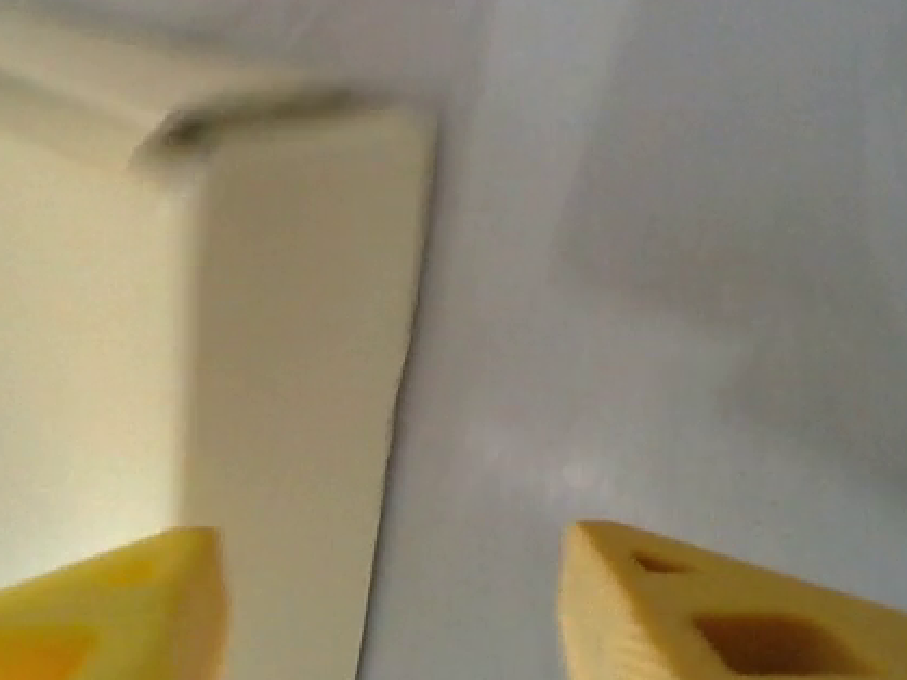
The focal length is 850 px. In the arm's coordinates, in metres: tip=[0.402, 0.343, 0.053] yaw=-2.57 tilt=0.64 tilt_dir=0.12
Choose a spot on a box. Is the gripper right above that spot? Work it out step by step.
Box: pixel (74, 286)
Going straight down, the gripper lands at: (542, 443)
Offset right in the image ≈ -0.046 m
Offset up in the image ≈ 0.028 m
Image right, in the arm's axes = (cos(yaw), sin(yaw)) = (cos(-2.57), sin(-2.57)) = (-0.841, -0.541)
Image up, in the arm's axes = (-sin(yaw), cos(yaw)) = (0.541, -0.841)
Move = offset right · image right + offset up · image up = -0.046 · (-0.841, -0.541) + 0.028 · (0.541, -0.841) = (0.054, 0.001) m
New position = tip + move = (0.402, 0.343) + (0.054, 0.001) = (0.456, 0.344) m
Distance to move = √(0.054² + 0.001²) = 0.054 m
Lined up (within 0.02 m)? 0.054 ≥ 0.02, so no
